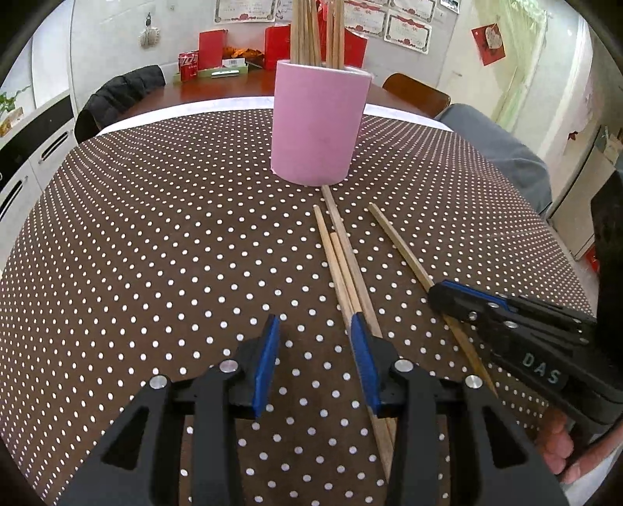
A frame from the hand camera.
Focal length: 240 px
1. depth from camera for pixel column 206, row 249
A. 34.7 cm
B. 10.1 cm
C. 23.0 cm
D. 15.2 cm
D
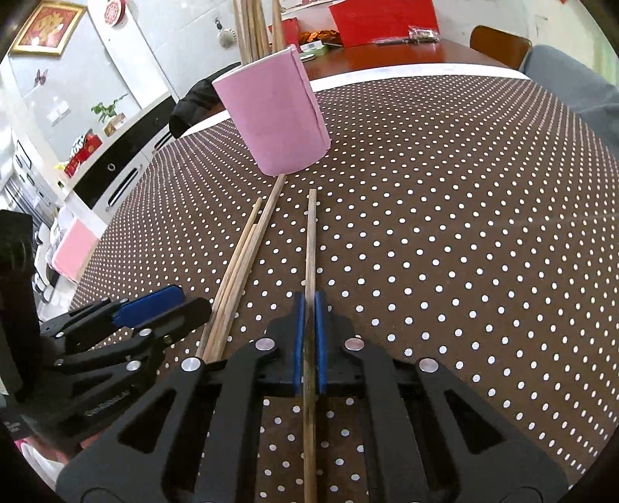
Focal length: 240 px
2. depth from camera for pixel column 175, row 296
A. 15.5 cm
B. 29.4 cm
A
